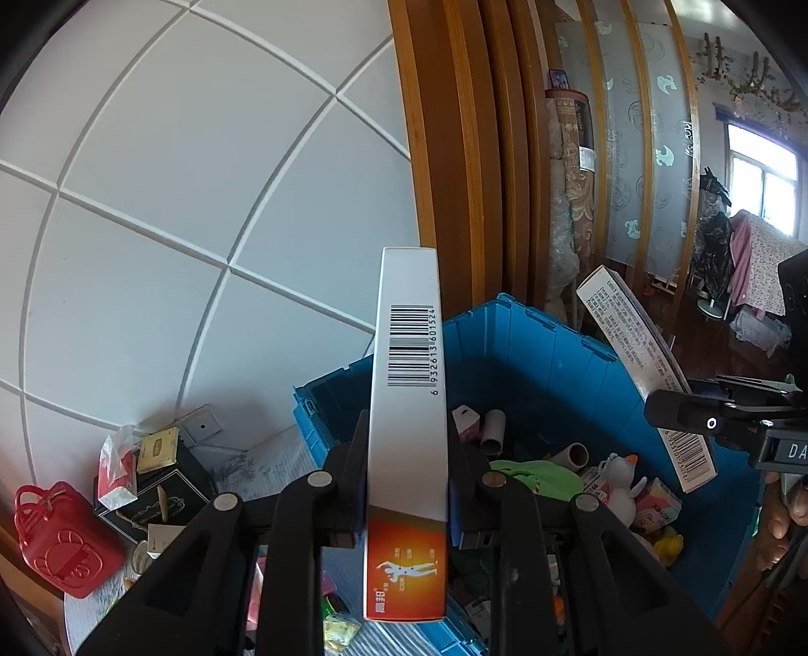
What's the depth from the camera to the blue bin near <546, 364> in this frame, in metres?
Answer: 0.499 metres
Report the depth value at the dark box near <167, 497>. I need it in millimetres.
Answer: 437 millimetres
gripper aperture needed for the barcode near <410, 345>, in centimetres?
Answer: 1.8 centimetres
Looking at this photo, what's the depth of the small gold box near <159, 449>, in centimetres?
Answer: 45.5 centimetres
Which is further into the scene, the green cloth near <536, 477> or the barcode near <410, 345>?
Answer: the green cloth
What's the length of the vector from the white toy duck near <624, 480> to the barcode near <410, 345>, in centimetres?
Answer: 44.1 centimetres
